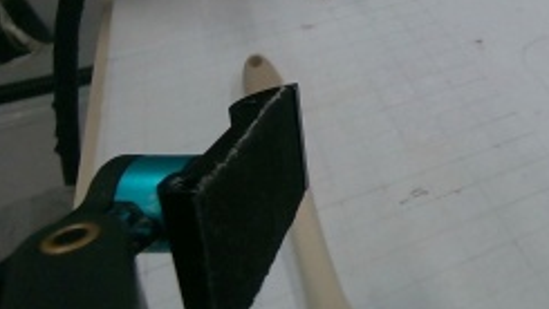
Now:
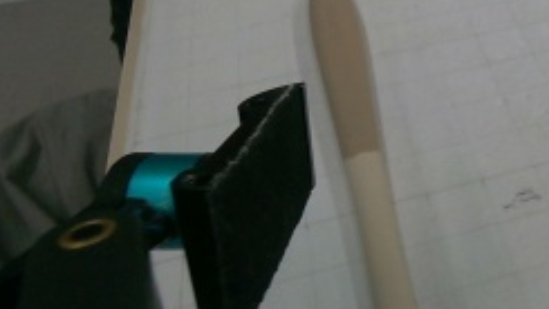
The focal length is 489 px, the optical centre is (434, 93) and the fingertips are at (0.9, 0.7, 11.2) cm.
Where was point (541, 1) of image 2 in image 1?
[425, 61]
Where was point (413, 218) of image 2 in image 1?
[331, 219]
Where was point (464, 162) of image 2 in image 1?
[370, 176]
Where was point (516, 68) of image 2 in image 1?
[407, 108]
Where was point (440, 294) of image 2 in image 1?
[356, 267]
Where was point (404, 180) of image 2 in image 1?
[323, 193]
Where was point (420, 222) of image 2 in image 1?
[336, 221]
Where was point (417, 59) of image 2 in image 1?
[332, 111]
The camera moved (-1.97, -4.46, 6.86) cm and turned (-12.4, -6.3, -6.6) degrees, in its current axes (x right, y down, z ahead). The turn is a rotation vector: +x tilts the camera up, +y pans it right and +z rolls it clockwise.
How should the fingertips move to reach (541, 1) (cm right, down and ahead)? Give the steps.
Match in image 1: (425, 61)
Lens distortion: small
With the camera's turn undone = (425, 61) rotated by (12.4, 6.3, 6.6) degrees = (490, -47)
Shift in x = 490 - 541 = -51 px
Pixels from centre = 490 - 434 = 56 px
Depth = (focal length × move right - pixels from centre × move ahead) / shift = (489 × (-1.97) - 56 × 6.86) / (-51) = (-963.33 - 384.16) / (-51) = -1347.49 / (-51) = 26.4 cm
Right of the camera = (x - centre x) × depth / focal length = (541 - 434) × 26.4 / 489 = 5.8 cm
Down from the camera = (y - centre y) × depth / focal length = (1 - 93) × 26.4 / 489 = -5.0 cm
From the fingertips = (right, down, depth) - fingertips = (5.8, -5.0, 26.4) - (0.9, 0.7, 11.2) = (4.9, -5.7, 15.2) cm
Between the fingers? no
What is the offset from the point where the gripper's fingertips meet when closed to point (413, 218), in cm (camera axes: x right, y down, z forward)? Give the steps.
Match in image 1: (331, 219)
Lens distortion: small
With the camera's turn undone = (331, 219) rotated by (12.4, 6.3, 6.6) degrees = (381, 100)
Shift in y = 100 - 218 = -118 px
Pixels from centre = 100 - 93 = 7 px
Depth = (focal length × move down - pixels from centre × move ahead) / shift = (489 × (-4.46) - 7 × 6.86) / (-118) = (-2180.94 - 48.02) / (-118) = -2228.96 / (-118) = 18.9 cm
Right of the camera = (x - centre x) × depth / focal length = (413 - 434) × 18.9 / 489 = -0.8 cm
Down from the camera = (y - centre y) × depth / focal length = (218 - 93) × 18.9 / 489 = 4.8 cm
From the fingertips = (right, down, depth) - fingertips = (-0.8, 4.8, 18.9) - (0.9, 0.7, 11.2) = (-1.7, 4.1, 7.7) cm
Between the fingers? no
